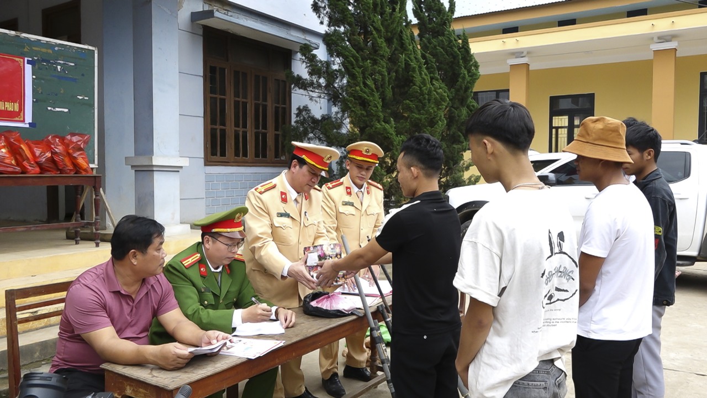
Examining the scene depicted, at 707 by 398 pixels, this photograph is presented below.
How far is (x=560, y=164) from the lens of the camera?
7664 mm

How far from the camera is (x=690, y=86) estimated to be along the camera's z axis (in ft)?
44.1

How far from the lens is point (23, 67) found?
550cm

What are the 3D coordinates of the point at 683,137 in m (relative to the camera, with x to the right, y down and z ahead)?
(8.38, -1.56, 13.77)

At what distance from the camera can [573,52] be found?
1338 centimetres

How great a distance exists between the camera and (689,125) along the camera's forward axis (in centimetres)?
1358

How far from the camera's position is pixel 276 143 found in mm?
9117

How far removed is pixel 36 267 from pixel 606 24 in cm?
1212

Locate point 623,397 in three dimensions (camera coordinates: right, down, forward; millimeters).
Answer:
(1172, 861, 2352)

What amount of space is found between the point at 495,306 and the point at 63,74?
575cm

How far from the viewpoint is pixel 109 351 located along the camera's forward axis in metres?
2.30

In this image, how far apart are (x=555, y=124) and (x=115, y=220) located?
40.4 ft

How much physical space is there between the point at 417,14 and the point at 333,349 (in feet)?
23.9

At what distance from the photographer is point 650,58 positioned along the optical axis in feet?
44.3

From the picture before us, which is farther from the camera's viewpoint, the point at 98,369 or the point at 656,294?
the point at 656,294

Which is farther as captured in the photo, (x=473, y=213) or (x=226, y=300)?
(x=473, y=213)

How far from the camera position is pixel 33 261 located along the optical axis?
494 centimetres

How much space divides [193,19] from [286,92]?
7.06 feet

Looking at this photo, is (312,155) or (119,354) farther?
(312,155)

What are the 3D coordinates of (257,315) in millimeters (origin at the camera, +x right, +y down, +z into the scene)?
(-509, 614, 2865)

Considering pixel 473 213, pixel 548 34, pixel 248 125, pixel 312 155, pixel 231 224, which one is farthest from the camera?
pixel 548 34

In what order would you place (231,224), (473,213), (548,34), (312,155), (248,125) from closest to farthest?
(231,224) → (312,155) → (473,213) → (248,125) → (548,34)

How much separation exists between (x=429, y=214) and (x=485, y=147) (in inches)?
31.0
